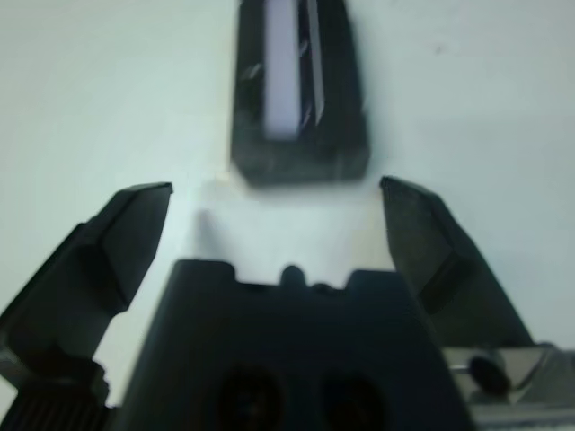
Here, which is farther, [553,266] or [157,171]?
[157,171]

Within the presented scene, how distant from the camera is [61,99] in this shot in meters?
0.165

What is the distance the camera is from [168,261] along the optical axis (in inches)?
4.86

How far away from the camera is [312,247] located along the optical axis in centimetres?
11.3

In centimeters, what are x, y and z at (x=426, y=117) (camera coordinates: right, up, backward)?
(6.9, 4.5, -12.0)

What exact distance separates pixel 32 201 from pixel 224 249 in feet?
0.386

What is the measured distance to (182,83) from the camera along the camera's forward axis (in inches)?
5.97

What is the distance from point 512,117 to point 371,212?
7.6cm

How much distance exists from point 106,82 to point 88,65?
0.078 feet

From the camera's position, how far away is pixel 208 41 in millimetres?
158

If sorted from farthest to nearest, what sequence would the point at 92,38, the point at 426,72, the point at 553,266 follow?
the point at 92,38, the point at 426,72, the point at 553,266

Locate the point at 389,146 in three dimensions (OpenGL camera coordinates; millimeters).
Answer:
(52, 32, -119)

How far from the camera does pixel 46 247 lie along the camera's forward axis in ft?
0.447

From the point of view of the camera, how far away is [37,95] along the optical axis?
171mm

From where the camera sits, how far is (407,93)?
0.410ft

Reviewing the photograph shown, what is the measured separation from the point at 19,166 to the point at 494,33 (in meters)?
0.271

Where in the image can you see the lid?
(296,81)

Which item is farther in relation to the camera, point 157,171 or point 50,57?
point 50,57
